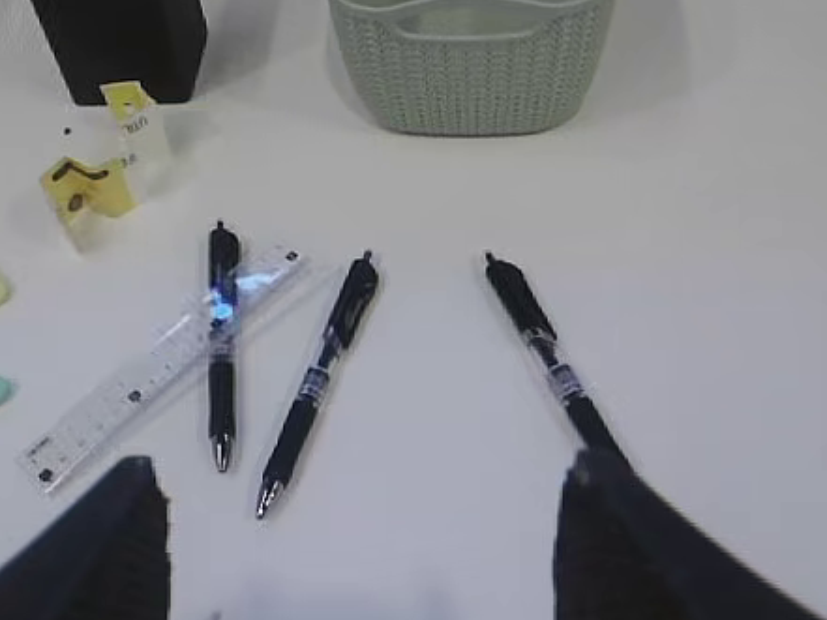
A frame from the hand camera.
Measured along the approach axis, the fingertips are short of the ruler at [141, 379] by 10.9 in.
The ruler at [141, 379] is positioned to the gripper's left.
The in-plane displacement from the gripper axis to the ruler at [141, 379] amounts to 3.7 in to the left and 5.7 in down.
